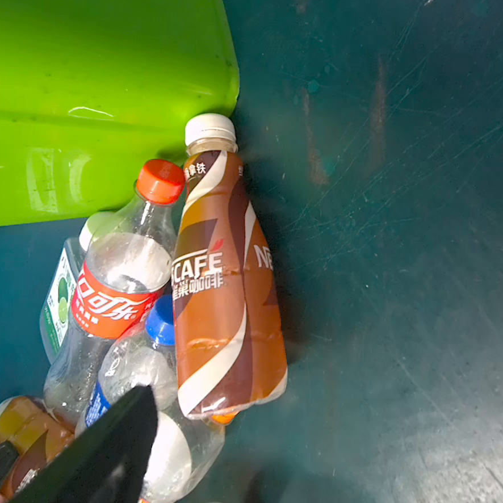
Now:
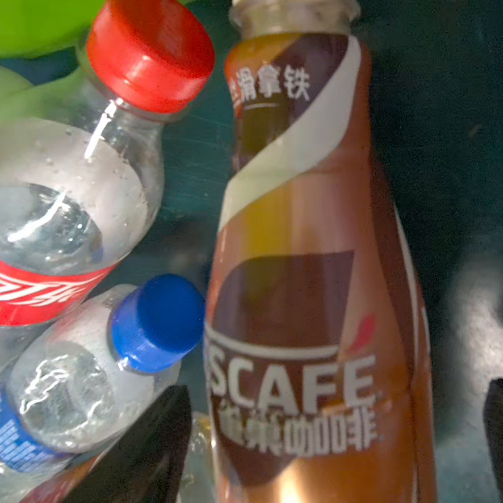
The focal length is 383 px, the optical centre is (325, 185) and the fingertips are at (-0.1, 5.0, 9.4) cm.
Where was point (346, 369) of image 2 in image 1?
[209, 257]
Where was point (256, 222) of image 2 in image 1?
[188, 216]
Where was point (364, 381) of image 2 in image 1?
[217, 261]
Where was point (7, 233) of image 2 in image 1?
[106, 272]
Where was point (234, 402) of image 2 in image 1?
[175, 282]
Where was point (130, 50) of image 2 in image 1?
[151, 180]
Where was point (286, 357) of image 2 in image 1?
[189, 256]
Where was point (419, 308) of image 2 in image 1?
[251, 242]
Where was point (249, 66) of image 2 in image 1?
[187, 168]
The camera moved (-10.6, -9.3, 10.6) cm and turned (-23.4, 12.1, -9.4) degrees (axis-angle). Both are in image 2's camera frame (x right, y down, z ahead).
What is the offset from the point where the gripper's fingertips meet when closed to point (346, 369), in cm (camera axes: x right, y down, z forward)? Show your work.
Match in image 1: (209, 257)
Lens distortion: small
With the camera's turn undone = (209, 257) rotated by (23.4, -12.1, 9.4) degrees = (111, 68)
Shift in y = 68 - 369 = -301 px
Pixels from centre = 68 - 185 = -117 px
Depth = (focal length · move down - pixels from centre · move ahead) / shift = (383 · (-9.3) - (-117) · 10.6) / (-301) = (-3561.9 - (-1240.2)) / (-301) = -2321.7 / (-301) = 7.7 cm
Right of the camera ≈ 0.4 cm
Down from the camera ≈ 3.5 cm
From the fingertips = (right, down, depth) - fingertips = (0.4, 3.5, 7.7) - (-0.1, 5.0, 9.4) = (0.5, -1.5, -1.7) cm
Would closing now pinch that exact spot? no
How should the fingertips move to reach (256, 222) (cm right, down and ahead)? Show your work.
Match in image 1: (188, 216)
Lens distortion: small
With the camera's turn undone = (188, 216) rotated by (23.4, -12.1, 9.4) degrees = (83, 13)
Shift in y = 13 - 222 = -209 px
Pixels from centre = 13 - 185 = -172 px
Depth = (focal length · move down - pixels from centre · move ahead) / shift = (383 · (-9.3) - (-172) · 10.6) / (-209) = (-3561.9 - (-1823.2)) / (-209) = -1738.7 / (-209) = 8.3 cm
Right of the camera = (x - centre x) · depth / focal length = (256 - 325) · 8.3 / 383 = -1.5 cm
Down from the camera = (y - centre y) · depth / focal length = (222 - 185) · 8.3 / 383 = 0.8 cm
From the fingertips = (right, down, depth) - fingertips = (-1.5, 0.8, 8.3) - (-0.1, 5.0, 9.4) = (-1.4, -4.2, -1.1) cm
Would closing now pinch that exact spot? no
